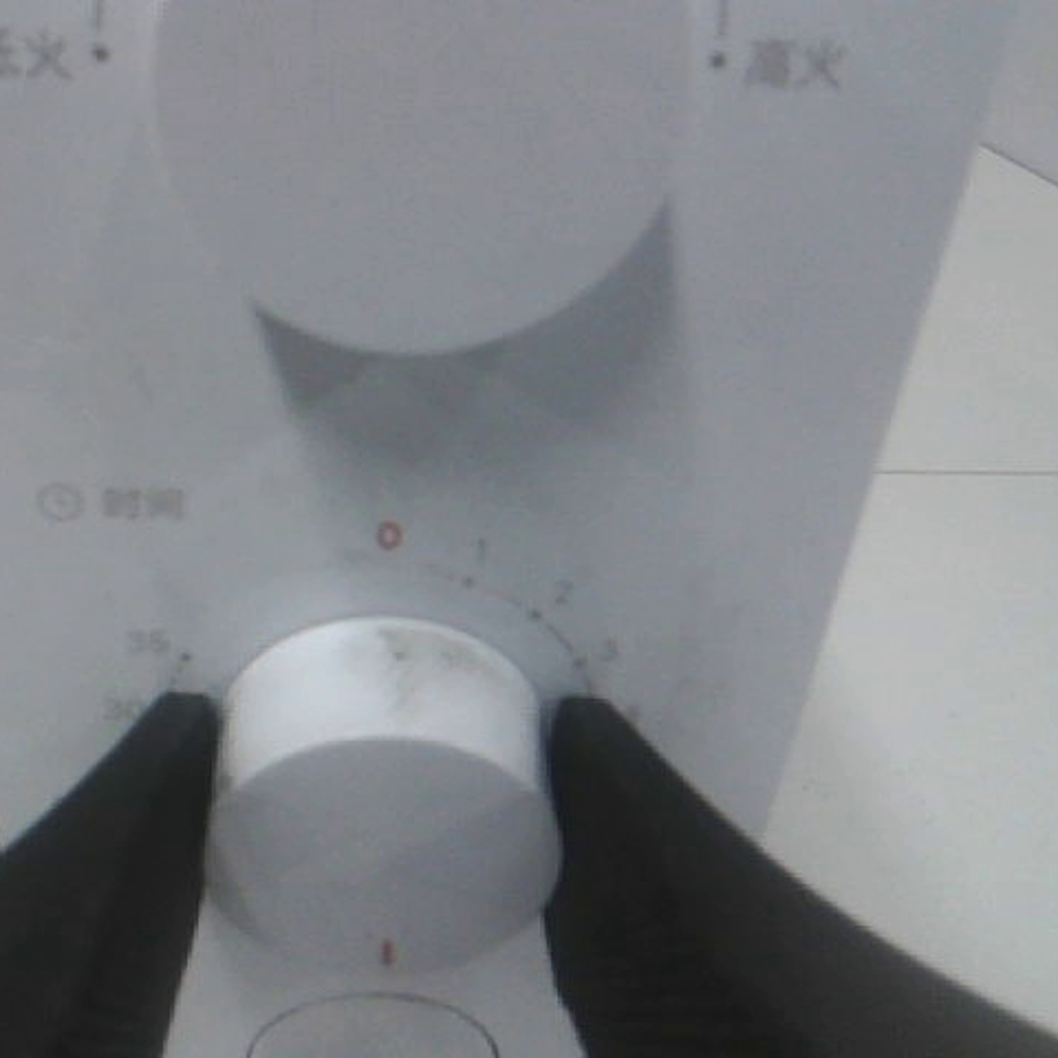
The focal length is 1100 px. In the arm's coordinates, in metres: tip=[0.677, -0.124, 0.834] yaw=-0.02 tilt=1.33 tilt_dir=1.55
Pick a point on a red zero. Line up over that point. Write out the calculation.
Red zero: at (386, 538)
Where the gripper would land: (381, 775)
Offset right in the image ≈ 0.000 m
Offset up in the image ≈ 0.006 m
Image right, in the arm's axes = (cos(yaw), sin(yaw)) = (cos(-0.02), sin(-0.02)) = (1.000, -0.020)
Image up, in the arm's axes = (-sin(yaw), cos(yaw)) = (0.020, 1.000)
Move = offset right · image right + offset up · image up = 0.000 · (1.000, -0.020) + 0.006 · (0.020, 1.000) = (0.000, 0.006) m
Goal = tip + move = (0.677, -0.124) + (0.000, 0.006) = (0.677, -0.118) m
Length of the move = √(0.000² + 0.006²) = 0.006 m
Lined up before the move (within 0.02 m)? 0.006 < 0.02, so yes
